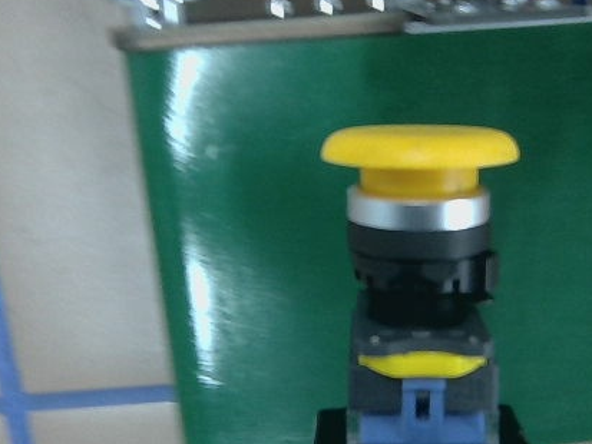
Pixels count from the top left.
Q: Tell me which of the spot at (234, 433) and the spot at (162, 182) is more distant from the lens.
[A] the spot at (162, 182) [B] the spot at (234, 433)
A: [B]
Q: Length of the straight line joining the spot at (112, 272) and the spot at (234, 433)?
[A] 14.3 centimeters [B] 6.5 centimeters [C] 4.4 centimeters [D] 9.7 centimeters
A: [D]
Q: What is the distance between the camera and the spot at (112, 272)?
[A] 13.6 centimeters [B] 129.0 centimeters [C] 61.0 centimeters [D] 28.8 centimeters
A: [D]
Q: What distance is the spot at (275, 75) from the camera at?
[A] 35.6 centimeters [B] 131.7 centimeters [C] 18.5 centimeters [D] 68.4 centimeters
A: [C]
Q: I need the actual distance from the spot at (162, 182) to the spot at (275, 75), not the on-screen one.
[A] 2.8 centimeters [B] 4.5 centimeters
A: [B]
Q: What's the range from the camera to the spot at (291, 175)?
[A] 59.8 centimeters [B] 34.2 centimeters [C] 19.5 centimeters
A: [C]
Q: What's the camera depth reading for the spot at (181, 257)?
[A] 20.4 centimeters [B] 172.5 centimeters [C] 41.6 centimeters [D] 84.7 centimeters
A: [A]
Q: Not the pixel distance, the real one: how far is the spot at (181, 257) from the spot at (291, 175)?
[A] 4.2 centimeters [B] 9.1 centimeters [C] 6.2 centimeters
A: [A]
